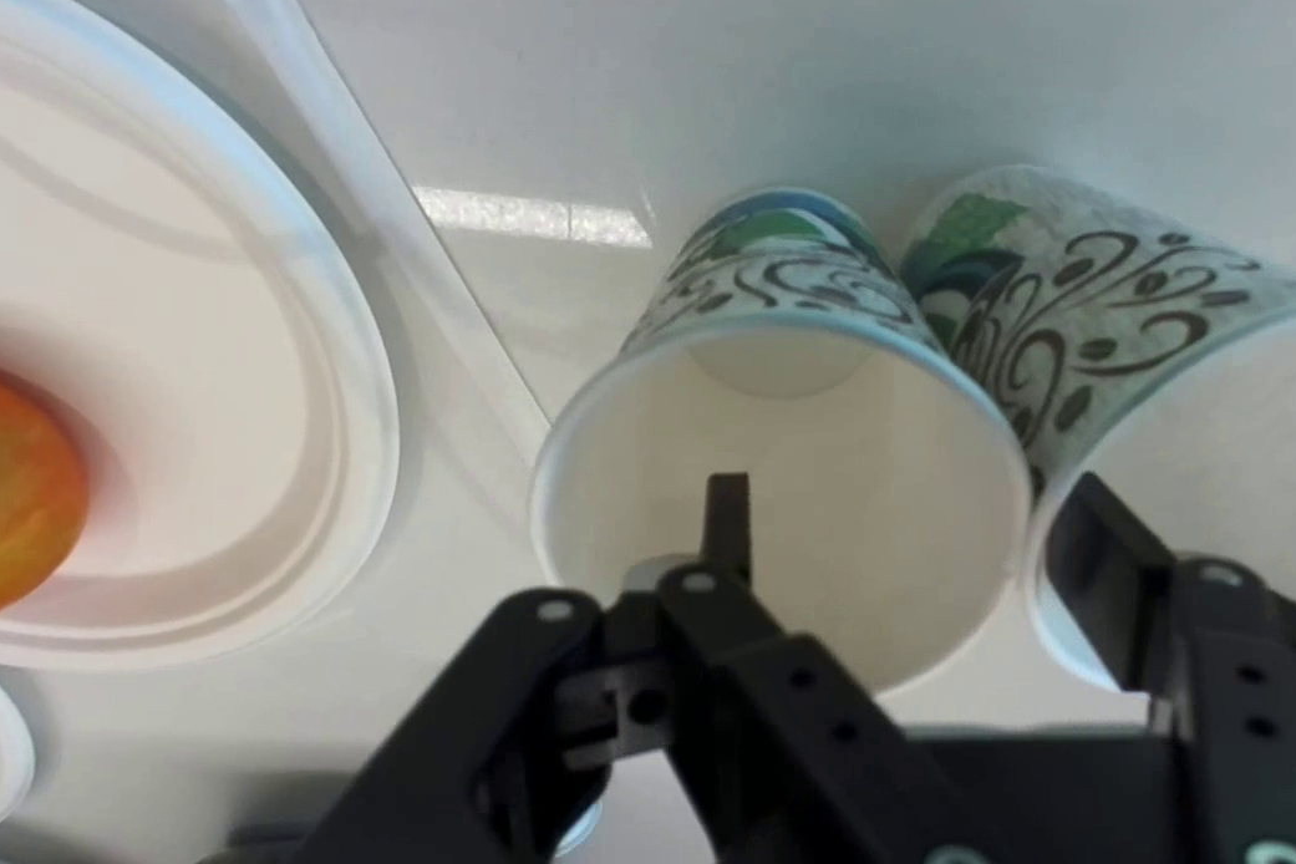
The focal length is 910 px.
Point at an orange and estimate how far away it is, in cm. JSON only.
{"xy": [0, 496], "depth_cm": 24.0}
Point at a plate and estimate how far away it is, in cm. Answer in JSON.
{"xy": [366, 446], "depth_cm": 26.5}
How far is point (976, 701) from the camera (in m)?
0.35
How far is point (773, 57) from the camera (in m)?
0.22
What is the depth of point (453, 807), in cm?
8.4
